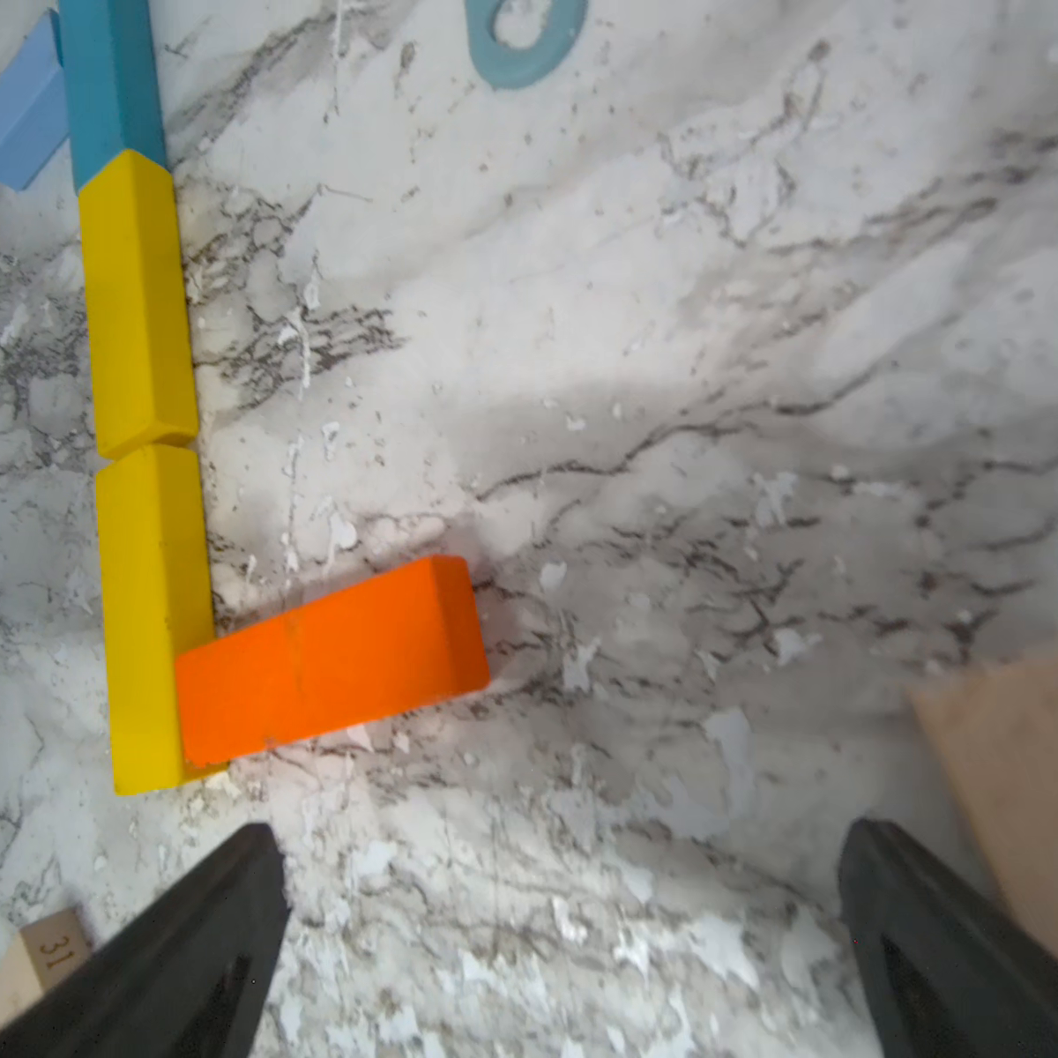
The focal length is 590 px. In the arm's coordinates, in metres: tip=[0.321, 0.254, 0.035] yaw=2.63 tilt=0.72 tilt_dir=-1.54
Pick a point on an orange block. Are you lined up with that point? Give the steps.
Orange block: pixel (366, 655)
Going straight down, the gripper lands at: (611, 810)
Offset right in the image ~ -0.052 m
Offset up in the image ~ 0.028 m
Image right, in the arm's axes = (cos(yaw), sin(yaw)) = (cos(2.63), sin(2.63)) = (-0.872, 0.490)
Image up, in the arm's axes = (-sin(yaw), cos(yaw)) = (-0.490, -0.872)
Move = offset right * image right + offset up * image up = -0.052 * (-0.872, 0.490) + 0.028 * (-0.490, -0.872) = (0.032, -0.050) m
Target = tip + move = (0.321, 0.254) + (0.032, -0.050) = (0.353, 0.204) m
Length of the move = sqrt(0.032**2 + (-0.050)**2) = 0.059 m
Lined up (within 0.02 m)? 0.059 >= 0.02, so no
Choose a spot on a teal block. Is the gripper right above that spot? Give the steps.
Teal block: pixel (108, 56)
Going straight down, the gripper lands at: (611, 810)
Offset right in the image ~ -0.168 m
Offset up in the image ~ 0.209 m
Image right, in the arm's axes = (cos(yaw), sin(yaw)) = (cos(2.63), sin(2.63)) = (-0.872, 0.490)
Image up, in the arm's axes = (-sin(yaw), cos(yaw)) = (-0.490, -0.872)
Move = offset right * image right + offset up * image up = -0.168 * (-0.872, 0.490) + 0.209 * (-0.490, -0.872) = (0.044, -0.265) m
Target = tip + move = (0.321, 0.254) + (0.044, -0.265) = (0.365, -0.011) m
Length of the move = sqrt(0.044**2 + (-0.265)**2) = 0.269 m
Lined up (within 0.02 m)? 0.269 >= 0.02, so no
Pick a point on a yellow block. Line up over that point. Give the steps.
Yellow block: pixel (130, 240)
Going straight down, the gripper lands at: (611, 810)
Offset right in the image ~ -0.149 m
Offset up in the image ~ 0.143 m
Image right, in the arm's axes = (cos(yaw), sin(yaw)) = (cos(2.63), sin(2.63)) = (-0.872, 0.490)
Image up, in the arm's axes = (-sin(yaw), cos(yaw)) = (-0.490, -0.872)
Move = offset right * image right + offset up * image up = -0.149 * (-0.872, 0.490) + 0.143 * (-0.490, -0.872) = (0.060, -0.198) m
Target = tip + move = (0.321, 0.254) + (0.060, -0.198) = (0.381, 0.056) m
Length of the move = sqrt(0.060**2 + (-0.198)**2) = 0.207 m
Lined up before the move (within 0.02 m)? 0.207 >= 0.02, so no
